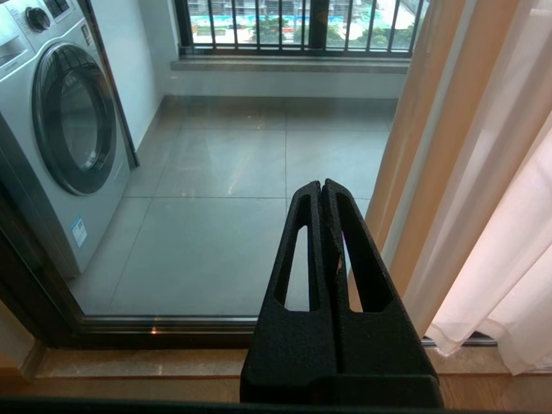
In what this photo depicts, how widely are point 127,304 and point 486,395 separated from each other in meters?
1.152

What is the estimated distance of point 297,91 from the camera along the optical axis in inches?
82.04

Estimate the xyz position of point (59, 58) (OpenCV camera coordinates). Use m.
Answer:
(-0.645, -0.441, 1.113)

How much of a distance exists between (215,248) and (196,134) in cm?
75.5

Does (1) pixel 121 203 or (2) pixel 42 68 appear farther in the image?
(1) pixel 121 203

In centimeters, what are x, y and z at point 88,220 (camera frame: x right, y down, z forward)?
(-64.4, 4.7, 128.1)

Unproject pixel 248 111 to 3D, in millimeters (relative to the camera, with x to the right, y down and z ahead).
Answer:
(-155, -534, 2063)

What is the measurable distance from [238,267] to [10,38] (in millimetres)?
927

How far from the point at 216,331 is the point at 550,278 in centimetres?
88.8

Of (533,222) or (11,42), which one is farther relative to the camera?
(11,42)

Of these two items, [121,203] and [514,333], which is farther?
[121,203]

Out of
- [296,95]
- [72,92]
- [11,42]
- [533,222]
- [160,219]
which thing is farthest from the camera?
[296,95]

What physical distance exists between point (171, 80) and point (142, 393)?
1605 millimetres

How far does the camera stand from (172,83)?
205.6cm

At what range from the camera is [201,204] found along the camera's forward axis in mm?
1578

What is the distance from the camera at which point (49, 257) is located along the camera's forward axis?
98.3 cm

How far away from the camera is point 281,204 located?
1.566 meters

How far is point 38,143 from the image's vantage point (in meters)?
1.023

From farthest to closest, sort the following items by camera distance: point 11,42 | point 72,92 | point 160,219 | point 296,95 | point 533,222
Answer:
point 296,95 > point 160,219 > point 72,92 > point 11,42 > point 533,222

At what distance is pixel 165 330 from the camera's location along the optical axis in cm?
107.6

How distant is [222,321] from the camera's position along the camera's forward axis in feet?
3.605

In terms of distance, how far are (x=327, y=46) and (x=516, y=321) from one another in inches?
63.62

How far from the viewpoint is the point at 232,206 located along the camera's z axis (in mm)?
1570
